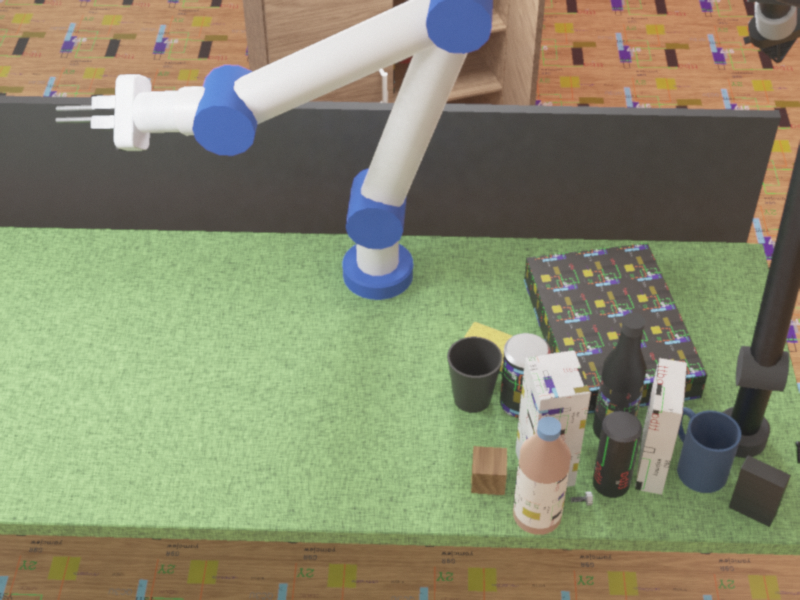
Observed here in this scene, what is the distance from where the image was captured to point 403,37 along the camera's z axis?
5.520 feet

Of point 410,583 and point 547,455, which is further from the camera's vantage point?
point 410,583

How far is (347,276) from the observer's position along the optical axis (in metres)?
2.027

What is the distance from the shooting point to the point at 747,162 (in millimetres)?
2139

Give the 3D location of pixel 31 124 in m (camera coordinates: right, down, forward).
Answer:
(-0.623, -0.297, 2.129)

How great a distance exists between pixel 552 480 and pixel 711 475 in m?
0.255

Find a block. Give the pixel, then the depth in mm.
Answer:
(489,470), 1737 mm

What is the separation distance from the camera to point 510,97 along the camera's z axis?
3029mm

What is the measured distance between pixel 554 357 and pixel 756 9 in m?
0.576

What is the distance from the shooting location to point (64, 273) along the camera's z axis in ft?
6.807

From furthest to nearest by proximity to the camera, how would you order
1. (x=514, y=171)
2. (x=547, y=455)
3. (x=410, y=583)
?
(x=410, y=583) > (x=514, y=171) > (x=547, y=455)

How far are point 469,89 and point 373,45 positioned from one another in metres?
1.445

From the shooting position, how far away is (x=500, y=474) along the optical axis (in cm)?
173.2

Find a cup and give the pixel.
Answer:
[473, 363]

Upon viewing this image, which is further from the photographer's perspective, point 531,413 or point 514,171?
point 514,171

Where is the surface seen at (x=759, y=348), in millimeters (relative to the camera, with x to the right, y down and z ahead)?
(481, 65, 1686)

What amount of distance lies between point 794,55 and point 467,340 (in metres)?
2.402

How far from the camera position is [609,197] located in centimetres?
220.5

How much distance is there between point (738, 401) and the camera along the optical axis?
1765 mm
